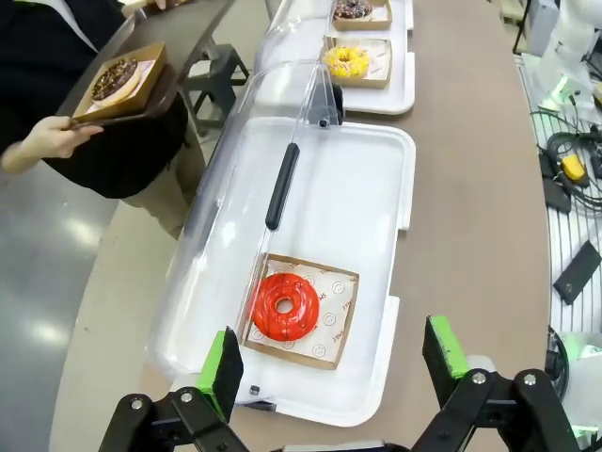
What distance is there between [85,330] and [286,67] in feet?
5.456

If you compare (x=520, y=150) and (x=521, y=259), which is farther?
(x=520, y=150)

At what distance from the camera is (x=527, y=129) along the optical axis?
53.3 cm

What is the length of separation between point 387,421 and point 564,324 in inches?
17.13

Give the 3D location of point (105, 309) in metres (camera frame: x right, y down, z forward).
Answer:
(-0.972, 0.396, 1.485)

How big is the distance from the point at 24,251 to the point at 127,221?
36.07 inches

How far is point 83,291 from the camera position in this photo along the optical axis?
5.076 feet

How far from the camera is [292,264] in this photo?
1.550ft

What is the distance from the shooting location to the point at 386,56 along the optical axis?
2.052 feet

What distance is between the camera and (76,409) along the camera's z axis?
1.279m

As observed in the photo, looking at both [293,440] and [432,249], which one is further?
[432,249]

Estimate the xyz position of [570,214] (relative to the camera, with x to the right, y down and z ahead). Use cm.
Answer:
(61.0, -3.6, 59.6)

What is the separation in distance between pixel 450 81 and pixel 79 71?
0.765m

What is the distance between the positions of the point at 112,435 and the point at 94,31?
792 millimetres

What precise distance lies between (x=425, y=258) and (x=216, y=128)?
157.8cm

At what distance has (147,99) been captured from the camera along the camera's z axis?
432 millimetres

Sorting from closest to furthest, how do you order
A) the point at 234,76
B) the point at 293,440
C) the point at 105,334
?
1. the point at 293,440
2. the point at 105,334
3. the point at 234,76

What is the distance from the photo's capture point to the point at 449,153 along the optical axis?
0.535m

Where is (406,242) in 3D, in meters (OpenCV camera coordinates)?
(0.158, 0.018, 0.487)

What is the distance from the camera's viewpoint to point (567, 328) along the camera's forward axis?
1.669 ft

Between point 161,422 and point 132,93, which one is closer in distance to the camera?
point 161,422

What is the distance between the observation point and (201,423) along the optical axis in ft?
0.269

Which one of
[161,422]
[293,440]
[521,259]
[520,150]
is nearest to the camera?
[161,422]
